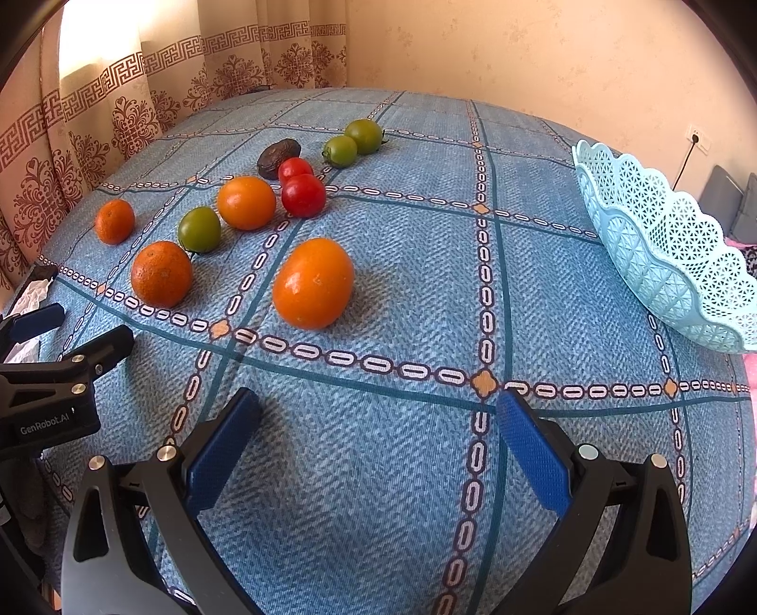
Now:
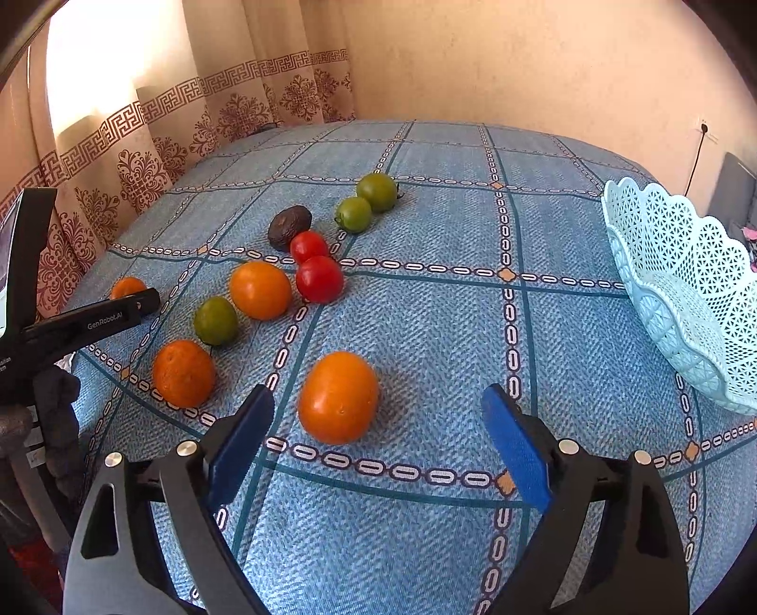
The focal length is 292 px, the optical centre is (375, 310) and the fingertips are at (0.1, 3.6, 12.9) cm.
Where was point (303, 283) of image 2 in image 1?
[287, 197]
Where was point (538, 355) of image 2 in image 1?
[510, 273]
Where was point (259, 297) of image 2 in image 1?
[243, 208]
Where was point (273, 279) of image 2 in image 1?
[259, 193]
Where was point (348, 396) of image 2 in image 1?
[325, 269]
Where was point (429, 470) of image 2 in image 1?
[402, 364]
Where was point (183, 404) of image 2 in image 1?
[157, 302]
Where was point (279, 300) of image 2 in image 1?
[262, 212]
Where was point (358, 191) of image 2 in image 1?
[345, 133]
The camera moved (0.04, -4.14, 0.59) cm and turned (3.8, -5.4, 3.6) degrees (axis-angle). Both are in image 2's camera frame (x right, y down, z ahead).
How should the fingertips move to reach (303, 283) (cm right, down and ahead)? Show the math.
Same point in image 1: (287, 197)
Lens distortion: too large to triangulate
Depth ≈ 17.1 cm
Right of the camera = (x - centre x) · depth / focal length = (303 - 375) · 17.1 / 292 = -4.2 cm
Down from the camera = (y - centre y) · depth / focal length = (283 - 310) · 17.1 / 292 = -1.6 cm
Offset = (right, down, depth) - fingertips = (-4.2, -1.6, 17.1) - (0.1, 3.6, 12.9) = (-4.3, -5.2, 4.2) cm
Between the fingers? no
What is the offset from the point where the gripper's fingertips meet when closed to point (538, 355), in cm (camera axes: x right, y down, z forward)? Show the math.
Same point in image 1: (510, 273)
Lens distortion: too large to triangulate
Depth ≈ 14.1 cm
Right of the camera ≈ 9.0 cm
Down from the camera ≈ 2.4 cm
Offset = (right, down, depth) - fingertips = (9.0, 2.4, 14.1) - (0.1, 3.6, 12.9) = (8.9, -1.2, 1.2) cm
Between the fingers? no
